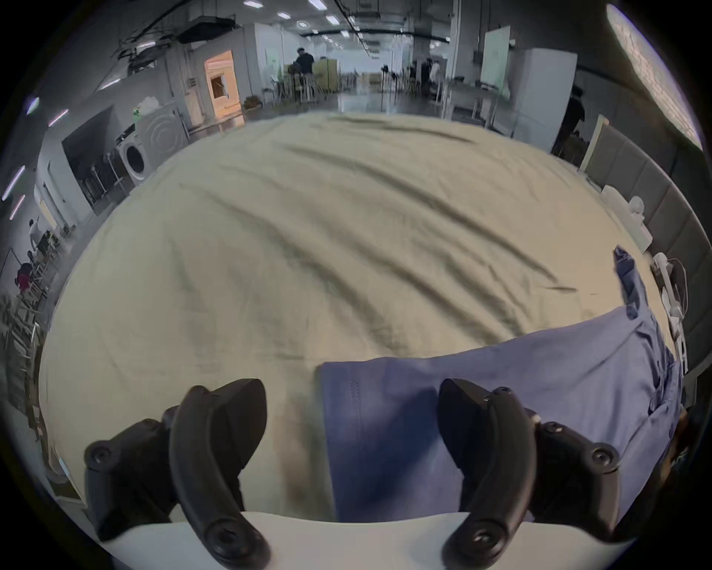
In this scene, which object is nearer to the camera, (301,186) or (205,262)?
(205,262)

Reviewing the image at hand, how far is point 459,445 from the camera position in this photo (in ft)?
0.21

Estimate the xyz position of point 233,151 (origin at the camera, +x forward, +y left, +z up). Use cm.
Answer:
(34.9, 27.0, 29.3)

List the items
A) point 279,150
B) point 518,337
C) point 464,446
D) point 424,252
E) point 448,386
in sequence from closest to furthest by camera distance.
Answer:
point 464,446 < point 448,386 < point 518,337 < point 424,252 < point 279,150

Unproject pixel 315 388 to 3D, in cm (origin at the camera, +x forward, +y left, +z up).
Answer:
(10.7, 2.3, -5.7)

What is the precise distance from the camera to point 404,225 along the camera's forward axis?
0.18 metres

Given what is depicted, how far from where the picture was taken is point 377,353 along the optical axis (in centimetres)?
11.7

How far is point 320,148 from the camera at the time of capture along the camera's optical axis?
293 millimetres

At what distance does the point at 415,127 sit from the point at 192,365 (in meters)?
0.56

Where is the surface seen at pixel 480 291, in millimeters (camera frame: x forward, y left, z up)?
(137, -91, -4)

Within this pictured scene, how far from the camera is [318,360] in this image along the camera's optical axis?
0.380 feet

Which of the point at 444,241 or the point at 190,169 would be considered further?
the point at 190,169

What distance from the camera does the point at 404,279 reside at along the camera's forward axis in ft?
0.47

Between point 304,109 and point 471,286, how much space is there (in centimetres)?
436.6

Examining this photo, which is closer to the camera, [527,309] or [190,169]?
[527,309]

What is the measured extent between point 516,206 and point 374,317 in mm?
238

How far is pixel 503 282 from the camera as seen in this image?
14.1 cm

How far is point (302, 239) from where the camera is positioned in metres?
0.17

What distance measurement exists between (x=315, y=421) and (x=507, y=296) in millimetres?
156

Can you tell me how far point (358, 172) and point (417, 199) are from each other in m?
0.09

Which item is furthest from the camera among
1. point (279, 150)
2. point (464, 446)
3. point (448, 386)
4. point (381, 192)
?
point (279, 150)

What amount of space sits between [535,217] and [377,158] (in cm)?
22.8

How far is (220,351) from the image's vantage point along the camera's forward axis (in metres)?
0.12
